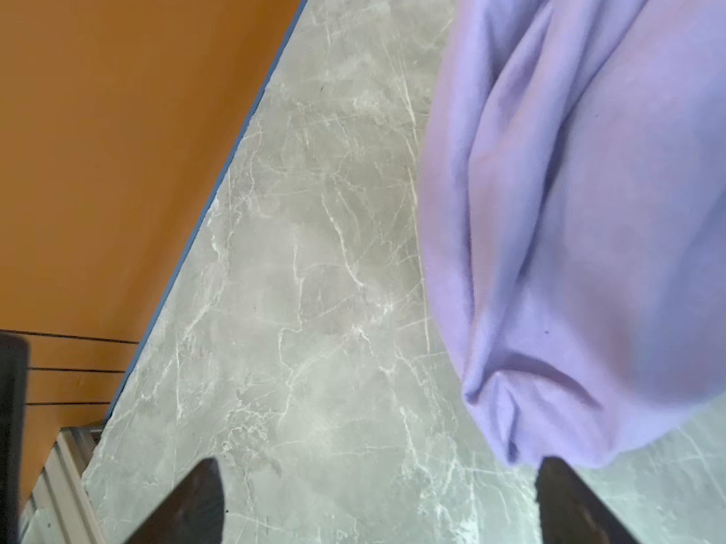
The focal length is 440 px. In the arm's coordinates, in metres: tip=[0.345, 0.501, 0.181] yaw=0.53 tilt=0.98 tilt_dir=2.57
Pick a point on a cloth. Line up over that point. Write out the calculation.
Cloth: pixel (699, 208)
Going straight down, the gripper lands at: (537, 443)
Offset right in the image ≈ 0.074 m
Offset up in the image ≈ 0.073 m
Image right, in the arm's axes = (cos(yaw), sin(yaw)) = (cos(0.53), sin(0.53)) = (0.863, 0.506)
Image up, in the arm's axes = (-sin(yaw), cos(yaw)) = (-0.506, 0.863)
Move = offset right × image right + offset up × image up = 0.074 × (0.863, 0.506) + 0.073 × (-0.506, 0.863) = (0.027, 0.100) m
New position = tip + move = (0.345, 0.501) + (0.027, 0.100) = (0.372, 0.601) m
Distance to move = √(0.027² + 0.100²) = 0.104 m
Lined up already (within 0.02 m)? 0.104 ≥ 0.02, so no
